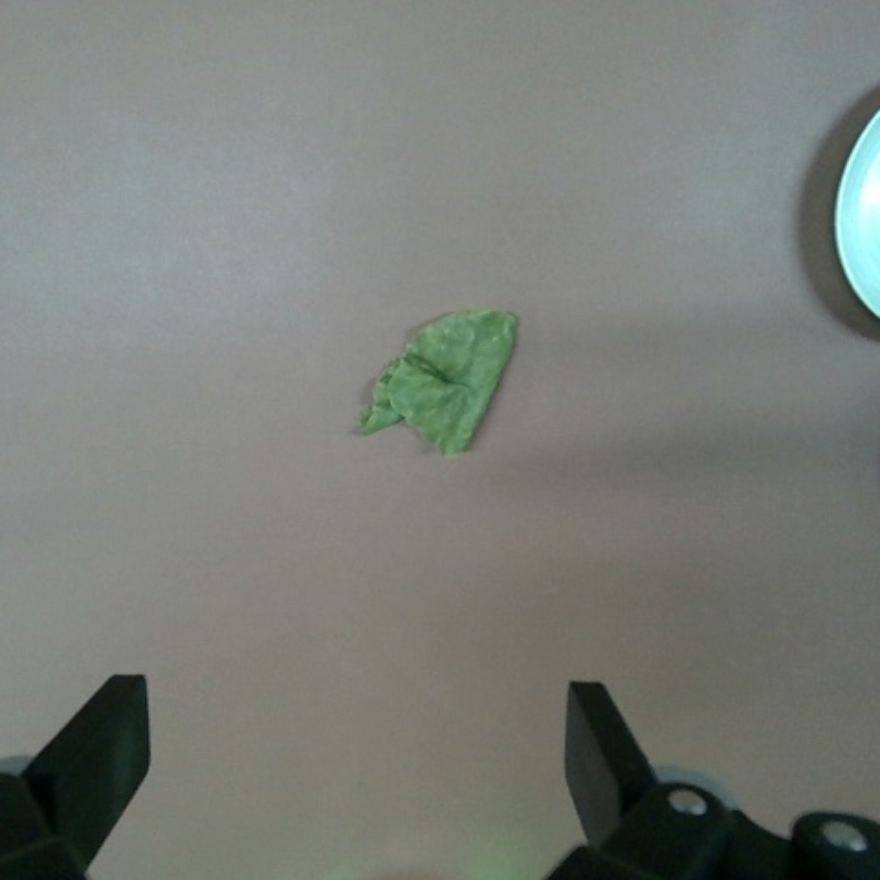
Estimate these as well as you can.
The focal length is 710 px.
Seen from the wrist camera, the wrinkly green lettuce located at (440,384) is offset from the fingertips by four centimetres to the right.
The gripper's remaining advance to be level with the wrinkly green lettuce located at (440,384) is thirty-nine centimetres.
